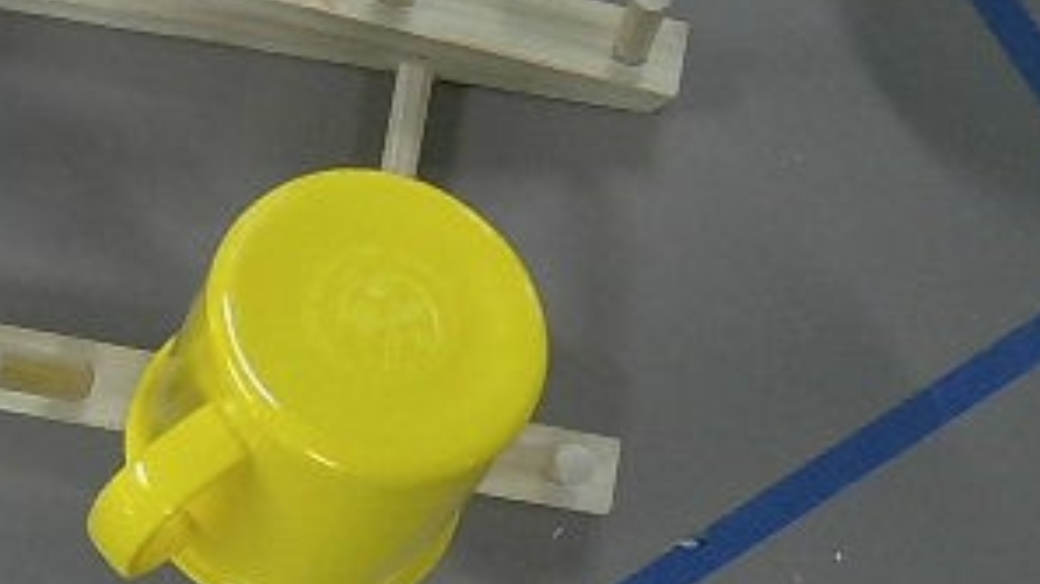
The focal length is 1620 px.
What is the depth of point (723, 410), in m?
0.398
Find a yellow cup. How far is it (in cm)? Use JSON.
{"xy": [351, 368], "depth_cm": 29.3}
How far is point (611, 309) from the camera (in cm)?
40.1
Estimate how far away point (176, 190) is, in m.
0.408
